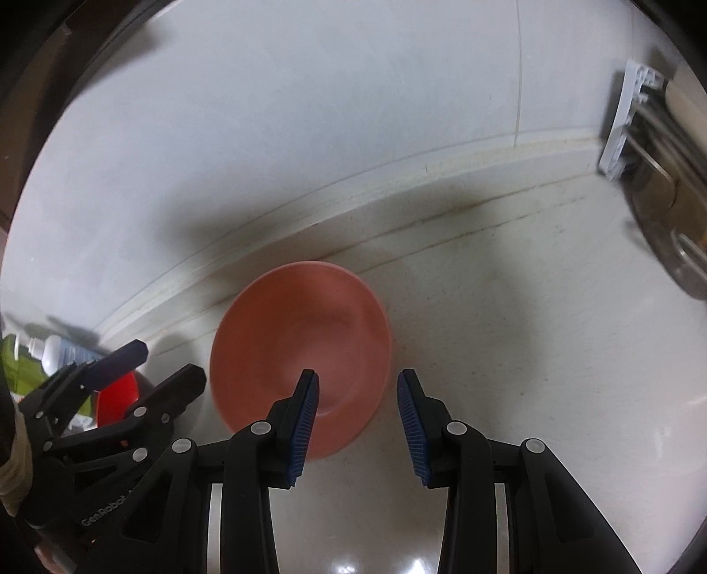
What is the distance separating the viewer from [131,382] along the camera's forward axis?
0.201 meters

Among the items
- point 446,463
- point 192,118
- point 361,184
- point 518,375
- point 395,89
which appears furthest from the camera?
point 361,184

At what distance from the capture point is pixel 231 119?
126mm

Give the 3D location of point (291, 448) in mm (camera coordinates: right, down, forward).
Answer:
(-20, 45, 74)

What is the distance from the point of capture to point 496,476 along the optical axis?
65mm

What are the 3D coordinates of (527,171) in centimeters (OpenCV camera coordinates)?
(16.2, -12.5, 20.0)

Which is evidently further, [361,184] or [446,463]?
[361,184]

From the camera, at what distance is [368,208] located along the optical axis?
0.684 feet

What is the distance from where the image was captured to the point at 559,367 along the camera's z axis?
0.155 m

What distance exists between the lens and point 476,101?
0.485 feet

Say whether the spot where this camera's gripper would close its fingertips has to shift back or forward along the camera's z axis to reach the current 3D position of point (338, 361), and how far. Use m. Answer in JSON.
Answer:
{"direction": "forward", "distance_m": 0.060}

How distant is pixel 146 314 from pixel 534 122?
0.436 m

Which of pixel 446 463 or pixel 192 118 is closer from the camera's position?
pixel 446 463

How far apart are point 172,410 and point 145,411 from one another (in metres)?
0.015

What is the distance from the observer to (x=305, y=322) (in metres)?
0.202

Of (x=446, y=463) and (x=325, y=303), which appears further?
(x=325, y=303)

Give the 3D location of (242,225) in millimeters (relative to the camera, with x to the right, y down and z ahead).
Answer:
(-94, -64, 203)

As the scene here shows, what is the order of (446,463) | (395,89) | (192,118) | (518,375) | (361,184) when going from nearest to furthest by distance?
(446,463) → (192,118) → (395,89) → (518,375) → (361,184)

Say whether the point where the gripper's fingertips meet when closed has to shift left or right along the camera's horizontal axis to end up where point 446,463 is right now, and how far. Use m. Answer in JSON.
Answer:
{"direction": "right", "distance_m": 0.026}

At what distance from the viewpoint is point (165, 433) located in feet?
0.278

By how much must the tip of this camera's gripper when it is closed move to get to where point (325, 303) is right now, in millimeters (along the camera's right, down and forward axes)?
(-24, -36, 65)

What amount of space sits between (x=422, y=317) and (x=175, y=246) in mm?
216

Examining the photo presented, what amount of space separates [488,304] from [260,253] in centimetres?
18.9

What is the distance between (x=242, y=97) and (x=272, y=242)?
12.1 cm

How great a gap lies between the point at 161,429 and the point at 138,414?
1.2 cm

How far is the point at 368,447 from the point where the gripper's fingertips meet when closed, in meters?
0.076

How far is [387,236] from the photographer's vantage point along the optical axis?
9.29 inches
